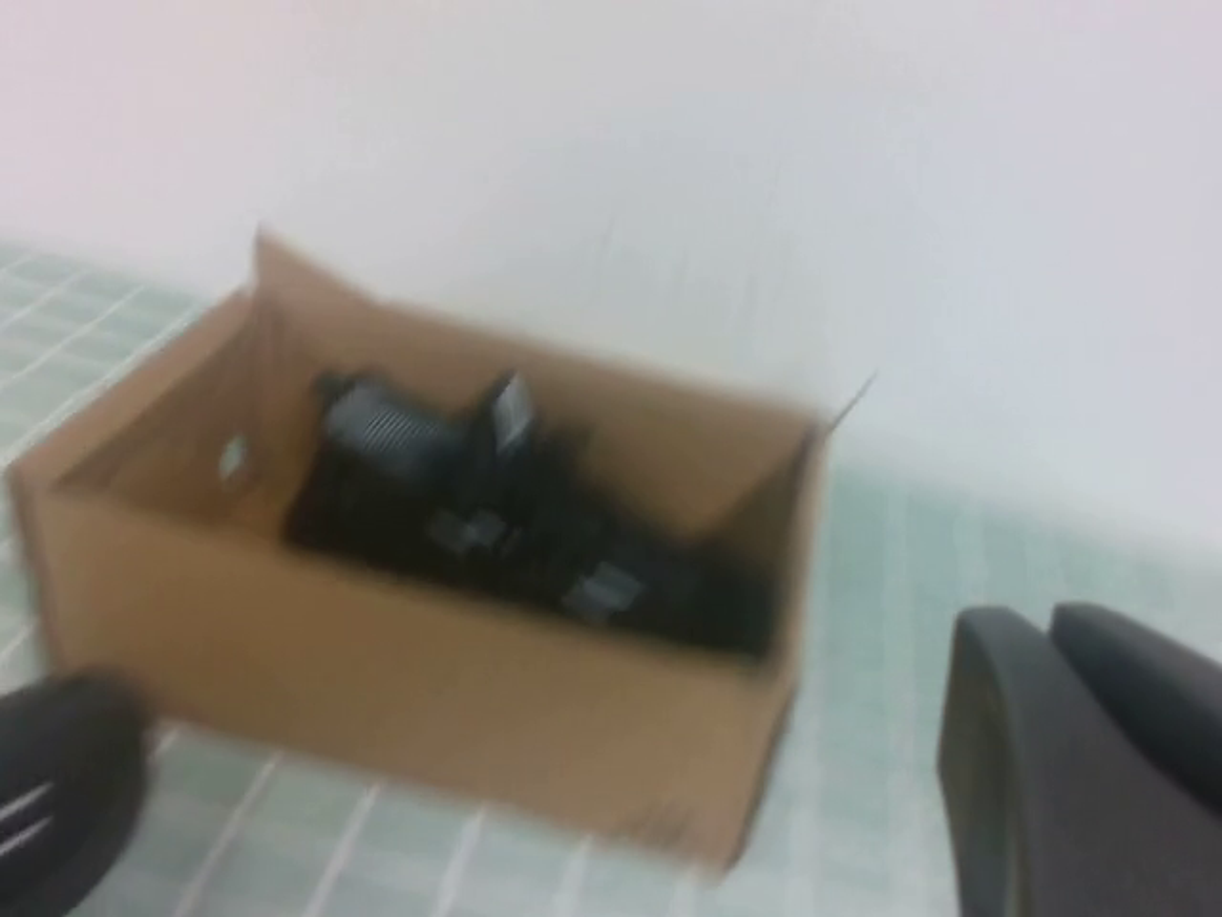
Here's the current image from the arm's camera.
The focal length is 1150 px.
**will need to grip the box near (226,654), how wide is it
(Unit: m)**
That'd be about 0.323 metres.

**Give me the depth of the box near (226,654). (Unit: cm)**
Roughly 48.6 centimetres from the viewpoint.

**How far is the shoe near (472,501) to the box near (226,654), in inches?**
Just about 5.5 inches.

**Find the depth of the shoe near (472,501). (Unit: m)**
Roughly 0.569 metres from the viewpoint.

